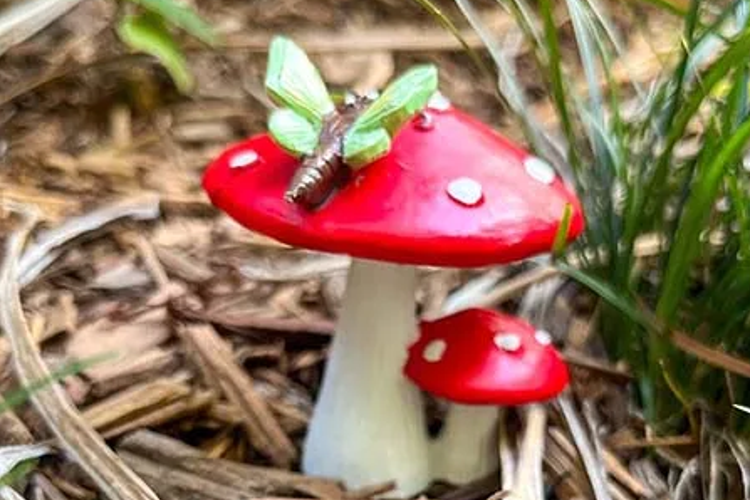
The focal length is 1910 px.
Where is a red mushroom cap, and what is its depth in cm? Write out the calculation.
Position in the image: (410, 198)
Edges: (205, 188), (578, 205)
Apparent span = √((578 - 205)² + (205 - 188)²) = 373 px
Real span ≈ 6.8 cm
Depth = focal length × real span / apparent span = 1910 × 6.8 / 373 = 34.8 cm
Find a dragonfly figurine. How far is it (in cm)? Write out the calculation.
Position in the image: (334, 123)
Edges: (270, 130), (428, 101)
Apparent span = √((428 - 270)² + (130 - 101)²) = 161 px
Real span ≈ 2.9 cm
Depth = focal length × real span / apparent span = 1910 × 2.9 / 161 = 34.4 cm
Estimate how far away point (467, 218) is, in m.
0.34
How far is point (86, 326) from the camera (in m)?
0.42
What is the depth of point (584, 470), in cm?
39.9
